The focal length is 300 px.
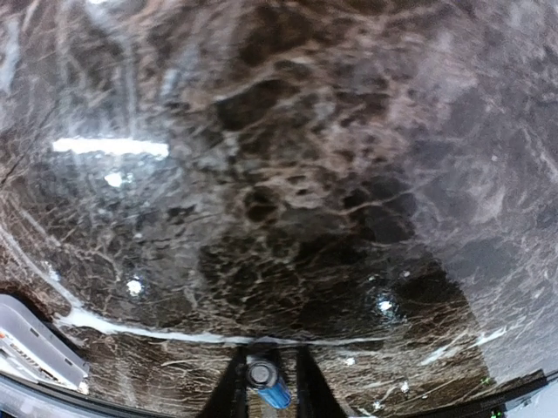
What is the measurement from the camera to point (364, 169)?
5.3cm

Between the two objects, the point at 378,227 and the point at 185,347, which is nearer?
the point at 378,227

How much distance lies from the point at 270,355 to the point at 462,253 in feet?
0.23

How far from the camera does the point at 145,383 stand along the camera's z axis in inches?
4.62

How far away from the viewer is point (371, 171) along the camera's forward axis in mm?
53

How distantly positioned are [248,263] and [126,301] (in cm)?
4.1

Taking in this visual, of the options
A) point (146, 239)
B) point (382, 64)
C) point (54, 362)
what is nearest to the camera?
point (382, 64)

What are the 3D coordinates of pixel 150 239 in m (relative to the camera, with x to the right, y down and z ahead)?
(-0.027, 0.007, 0.063)

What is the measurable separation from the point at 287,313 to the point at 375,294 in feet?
0.08

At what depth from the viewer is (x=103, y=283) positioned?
7.2 cm

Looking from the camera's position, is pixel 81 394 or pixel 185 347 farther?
pixel 81 394

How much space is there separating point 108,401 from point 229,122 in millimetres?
200

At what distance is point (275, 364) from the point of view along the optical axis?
97 mm

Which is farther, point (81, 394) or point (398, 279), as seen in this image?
point (81, 394)

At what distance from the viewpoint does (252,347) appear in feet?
0.29

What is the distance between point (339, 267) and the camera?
0.223ft

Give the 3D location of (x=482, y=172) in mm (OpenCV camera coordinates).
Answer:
(45, -8, 53)

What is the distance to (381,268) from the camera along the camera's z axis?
0.225 feet

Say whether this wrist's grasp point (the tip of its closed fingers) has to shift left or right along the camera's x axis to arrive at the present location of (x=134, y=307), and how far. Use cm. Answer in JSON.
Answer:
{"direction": "left", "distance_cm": 4.0}

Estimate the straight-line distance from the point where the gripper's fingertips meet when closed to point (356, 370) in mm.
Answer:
37

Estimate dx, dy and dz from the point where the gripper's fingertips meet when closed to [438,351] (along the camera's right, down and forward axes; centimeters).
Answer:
(6.8, 0.6, 0.7)

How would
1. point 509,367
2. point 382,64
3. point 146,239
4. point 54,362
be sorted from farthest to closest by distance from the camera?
point 509,367
point 54,362
point 146,239
point 382,64

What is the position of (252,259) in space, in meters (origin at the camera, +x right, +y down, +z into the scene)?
(-0.004, 0.011, 0.066)

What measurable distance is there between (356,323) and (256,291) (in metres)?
0.03

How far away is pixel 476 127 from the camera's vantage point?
4.7cm

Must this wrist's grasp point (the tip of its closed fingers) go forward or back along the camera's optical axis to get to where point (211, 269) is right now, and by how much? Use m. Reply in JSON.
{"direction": "back", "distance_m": 0.026}

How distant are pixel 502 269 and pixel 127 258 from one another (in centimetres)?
10.6
